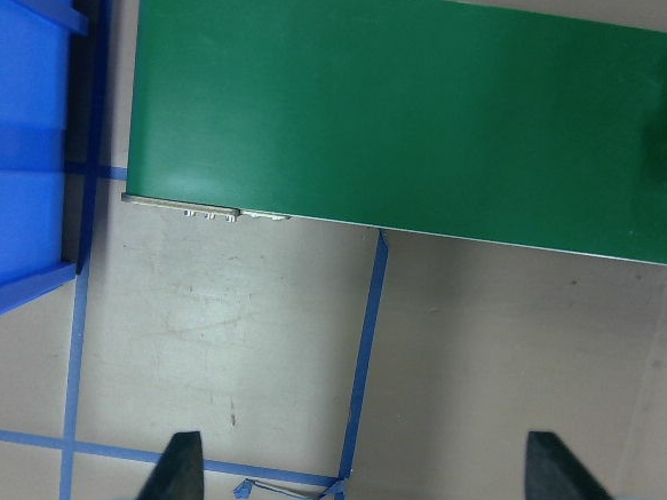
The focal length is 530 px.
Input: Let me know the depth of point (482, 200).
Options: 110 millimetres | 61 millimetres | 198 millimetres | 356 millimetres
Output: 356 millimetres
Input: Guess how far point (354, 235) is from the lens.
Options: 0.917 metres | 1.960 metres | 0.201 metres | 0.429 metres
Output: 0.429 metres
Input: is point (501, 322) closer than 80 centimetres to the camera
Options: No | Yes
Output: Yes
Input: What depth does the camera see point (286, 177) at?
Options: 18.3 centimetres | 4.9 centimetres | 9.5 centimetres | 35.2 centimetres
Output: 35.2 centimetres
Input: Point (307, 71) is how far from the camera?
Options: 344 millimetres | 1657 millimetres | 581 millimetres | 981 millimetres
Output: 344 millimetres
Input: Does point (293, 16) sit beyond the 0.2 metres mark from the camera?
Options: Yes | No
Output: Yes
